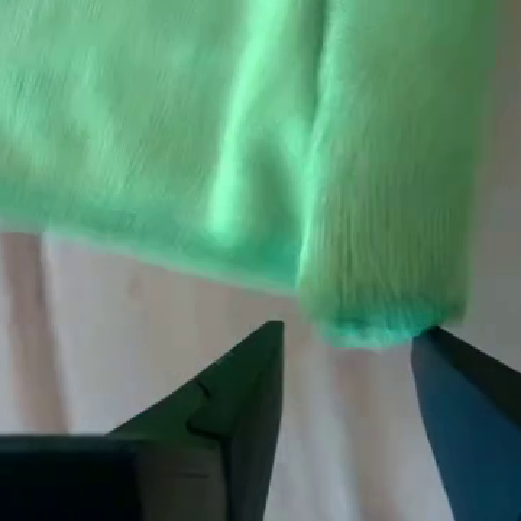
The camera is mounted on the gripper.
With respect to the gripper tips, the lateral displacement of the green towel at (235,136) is 3 cm to the left.
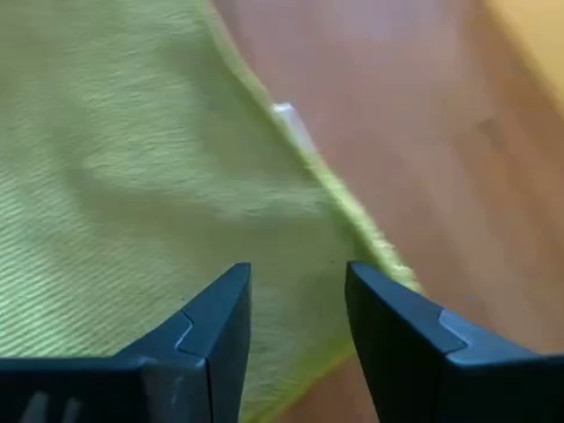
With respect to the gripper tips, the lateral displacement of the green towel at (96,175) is 7 cm to the left.
